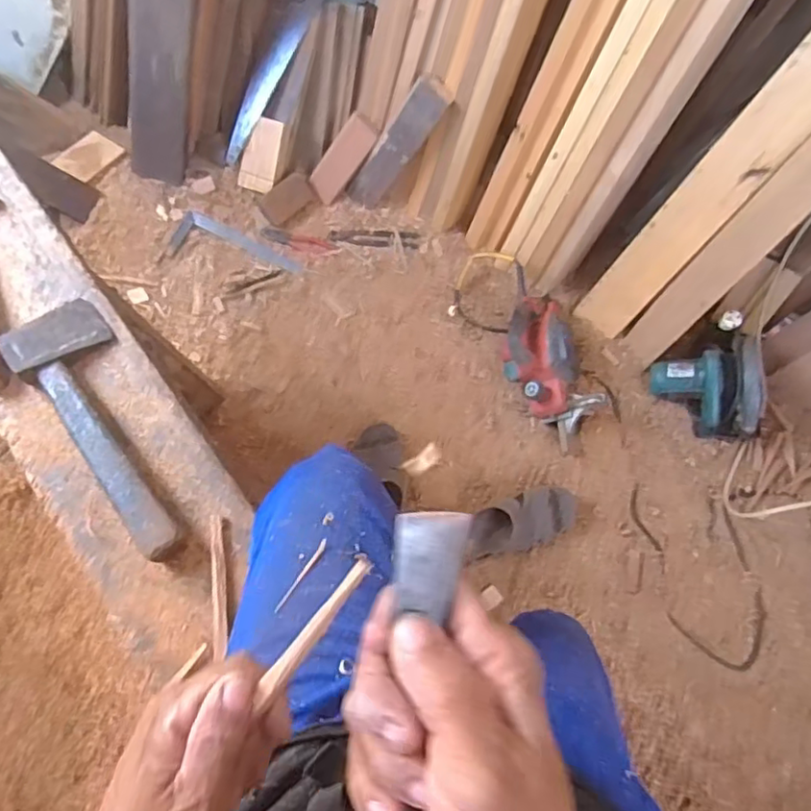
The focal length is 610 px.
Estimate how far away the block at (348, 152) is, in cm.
144.6
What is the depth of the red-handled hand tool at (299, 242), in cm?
147.2
